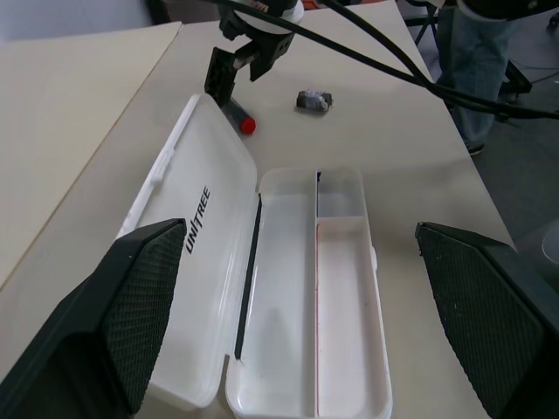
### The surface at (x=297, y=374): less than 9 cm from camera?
no

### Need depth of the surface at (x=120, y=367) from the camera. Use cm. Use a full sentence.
From where the picture was taken, the surface at (x=120, y=367) is about 6.2 cm away.

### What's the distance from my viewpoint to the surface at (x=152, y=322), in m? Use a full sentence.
The surface at (x=152, y=322) is at a depth of 0.075 m.

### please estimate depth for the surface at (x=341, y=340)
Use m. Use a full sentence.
The camera sees the surface at (x=341, y=340) at a depth of 0.200 m.

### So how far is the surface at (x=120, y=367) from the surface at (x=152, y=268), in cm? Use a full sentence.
Measured in 3D, the distance from the surface at (x=120, y=367) to the surface at (x=152, y=268) is 2.2 cm.

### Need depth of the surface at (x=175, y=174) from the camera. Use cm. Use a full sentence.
Relative to the camera, the surface at (x=175, y=174) sits at a depth of 19.2 cm.

